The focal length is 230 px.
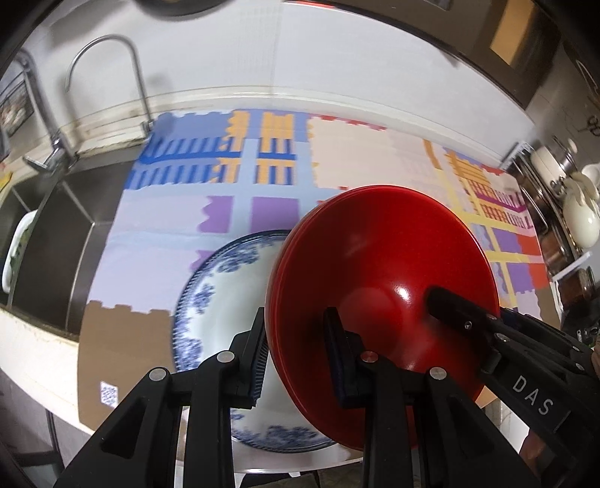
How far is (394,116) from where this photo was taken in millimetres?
403

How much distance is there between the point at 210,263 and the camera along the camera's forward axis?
212 millimetres

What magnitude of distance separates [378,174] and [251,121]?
0.808 feet

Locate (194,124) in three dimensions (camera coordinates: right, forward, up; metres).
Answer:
(-0.192, 0.349, 0.243)

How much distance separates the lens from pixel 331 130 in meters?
0.386

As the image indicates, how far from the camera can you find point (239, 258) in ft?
0.726

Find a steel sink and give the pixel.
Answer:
[56,240]

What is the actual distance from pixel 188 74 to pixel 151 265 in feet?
1.182

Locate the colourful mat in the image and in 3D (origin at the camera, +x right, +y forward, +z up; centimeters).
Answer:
[158,233], at (-17.3, 24.9, 2.7)

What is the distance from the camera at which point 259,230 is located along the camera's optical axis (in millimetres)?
269

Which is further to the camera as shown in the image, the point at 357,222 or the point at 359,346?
the point at 357,222

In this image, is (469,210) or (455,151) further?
(455,151)

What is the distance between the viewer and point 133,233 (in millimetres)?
244

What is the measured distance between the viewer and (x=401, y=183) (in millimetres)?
354

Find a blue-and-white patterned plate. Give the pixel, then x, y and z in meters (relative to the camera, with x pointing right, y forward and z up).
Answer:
(225, 293), at (-0.067, 0.206, -0.036)

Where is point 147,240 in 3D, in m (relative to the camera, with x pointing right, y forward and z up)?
(-0.186, 0.243, 0.019)

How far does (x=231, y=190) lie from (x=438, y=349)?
0.289 metres

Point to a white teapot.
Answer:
(581, 214)

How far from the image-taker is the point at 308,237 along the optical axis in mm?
103

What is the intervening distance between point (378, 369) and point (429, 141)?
1.854 feet

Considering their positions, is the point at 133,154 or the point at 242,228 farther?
the point at 133,154
